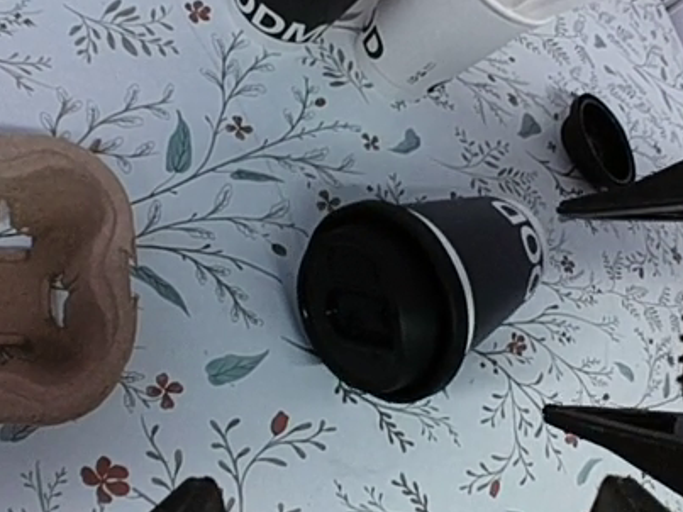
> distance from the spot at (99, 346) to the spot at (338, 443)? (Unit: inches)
5 inches.
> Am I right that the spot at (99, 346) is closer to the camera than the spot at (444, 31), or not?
Yep.
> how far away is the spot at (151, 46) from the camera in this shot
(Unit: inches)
11 inches.
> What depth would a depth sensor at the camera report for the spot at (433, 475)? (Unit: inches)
11 inches.
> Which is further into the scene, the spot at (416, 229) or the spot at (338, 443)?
The spot at (338, 443).
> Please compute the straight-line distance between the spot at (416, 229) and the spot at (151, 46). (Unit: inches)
7 inches.
